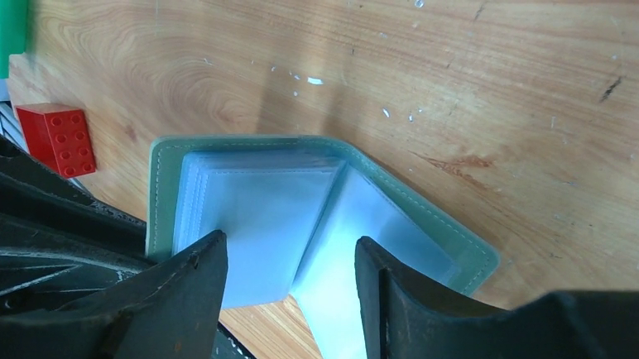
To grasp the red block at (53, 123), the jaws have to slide left.
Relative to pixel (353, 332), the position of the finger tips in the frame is higher.
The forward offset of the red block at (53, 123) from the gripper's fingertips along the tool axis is 18cm.
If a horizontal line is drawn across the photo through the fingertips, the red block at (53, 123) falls above it.
